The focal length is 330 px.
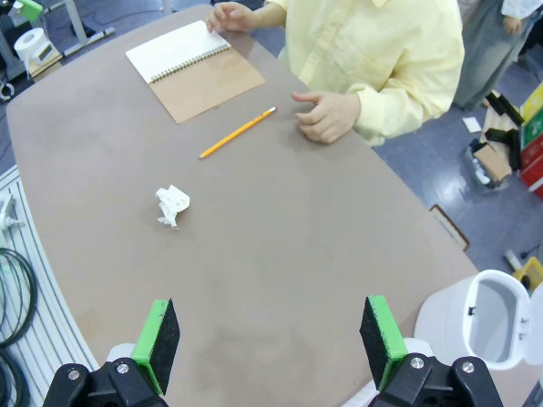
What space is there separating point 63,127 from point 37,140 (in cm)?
6.4

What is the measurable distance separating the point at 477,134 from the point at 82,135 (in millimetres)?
2250

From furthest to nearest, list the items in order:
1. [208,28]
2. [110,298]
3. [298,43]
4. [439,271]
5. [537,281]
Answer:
[537,281] > [298,43] > [208,28] > [439,271] > [110,298]

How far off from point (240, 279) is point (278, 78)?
16.63 inches

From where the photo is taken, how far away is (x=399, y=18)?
51.9cm

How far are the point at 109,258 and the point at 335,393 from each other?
0.397 m

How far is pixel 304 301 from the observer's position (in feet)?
1.541

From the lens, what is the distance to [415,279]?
497 millimetres

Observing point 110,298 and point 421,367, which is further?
point 110,298

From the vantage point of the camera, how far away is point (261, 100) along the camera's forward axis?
2.071 feet

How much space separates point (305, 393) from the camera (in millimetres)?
410

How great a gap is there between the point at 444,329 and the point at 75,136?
70.9cm

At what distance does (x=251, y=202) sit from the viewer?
534 millimetres

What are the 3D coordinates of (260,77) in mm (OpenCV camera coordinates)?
(-24, -263, 659)

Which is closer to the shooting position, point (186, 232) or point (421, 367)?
point (421, 367)

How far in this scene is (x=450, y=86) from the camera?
59.3 cm

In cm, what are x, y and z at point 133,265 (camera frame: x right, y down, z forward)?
(-21.1, 9.4, 47.1)

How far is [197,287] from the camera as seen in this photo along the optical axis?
18.37 inches

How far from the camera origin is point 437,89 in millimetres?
595

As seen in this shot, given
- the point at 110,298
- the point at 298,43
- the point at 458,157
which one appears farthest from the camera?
the point at 458,157

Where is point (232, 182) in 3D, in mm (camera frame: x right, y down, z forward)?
(-64, -35, 546)

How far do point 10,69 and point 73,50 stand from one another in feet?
1.641
